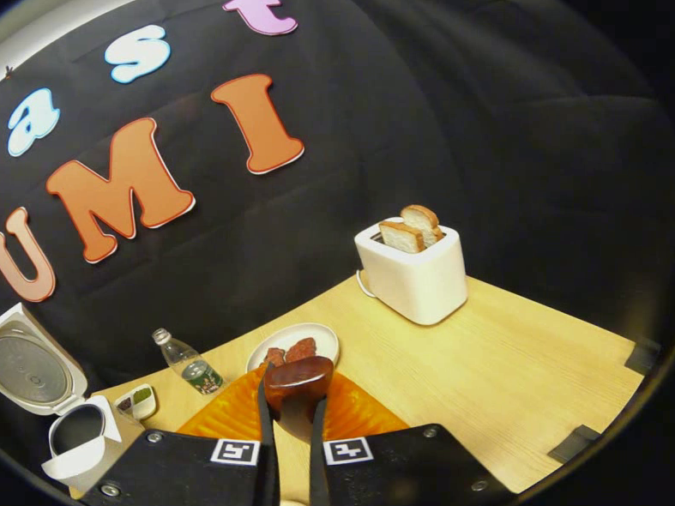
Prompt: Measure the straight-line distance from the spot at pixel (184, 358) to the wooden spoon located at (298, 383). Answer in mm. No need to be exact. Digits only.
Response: 395

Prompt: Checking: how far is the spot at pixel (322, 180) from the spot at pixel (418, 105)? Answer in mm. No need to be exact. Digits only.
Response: 473

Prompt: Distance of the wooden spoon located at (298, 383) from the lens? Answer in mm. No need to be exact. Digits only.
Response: 97

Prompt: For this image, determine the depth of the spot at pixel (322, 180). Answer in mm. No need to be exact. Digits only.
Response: 724

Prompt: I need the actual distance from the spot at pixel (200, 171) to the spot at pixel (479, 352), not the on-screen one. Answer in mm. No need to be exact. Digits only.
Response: 726

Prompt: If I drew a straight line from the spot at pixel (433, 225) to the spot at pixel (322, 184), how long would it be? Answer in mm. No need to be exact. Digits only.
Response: 383

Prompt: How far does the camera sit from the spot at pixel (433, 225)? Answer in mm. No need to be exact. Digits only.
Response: 442

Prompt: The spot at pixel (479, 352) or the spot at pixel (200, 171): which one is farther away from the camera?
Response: spot at pixel (200, 171)

